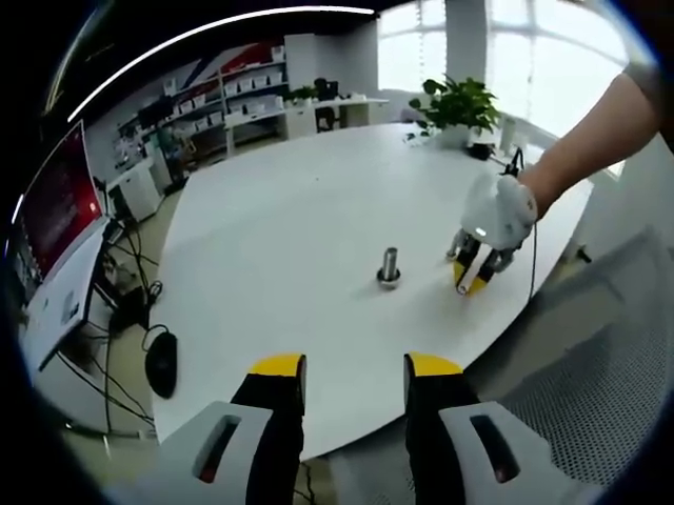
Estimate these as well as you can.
<question>How distant is pixel (432, 243) from pixel (368, 80)?
1: 225.9 cm
2: 107.4 cm
3: 1000.1 cm
4: 475.3 cm</question>
<answer>4</answer>
<question>I'd like to know the distance between pixel (422, 350) and pixel (217, 94).
1: 590.1 cm
2: 945.8 cm</question>
<answer>1</answer>
<question>Need the farther of pixel (462, 122) and pixel (422, 350) from the camera.
1: pixel (422, 350)
2: pixel (462, 122)</question>
<answer>2</answer>
<question>Give the 3D distance separating pixel (462, 122) and pixel (281, 133).
1: 42.8 cm
2: 342.7 cm
3: 85.7 cm
4: 171.4 cm</question>
<answer>2</answer>
<question>What is the depth value of pixel (277, 290)?
1: 34.4 cm
2: 18.2 cm</question>
<answer>1</answer>
<question>When you look at this photo, can you tell me which of the two, pixel (217, 94) or pixel (432, 243), is positioned farther away from the camera that took it?
1: pixel (217, 94)
2: pixel (432, 243)</question>
<answer>1</answer>
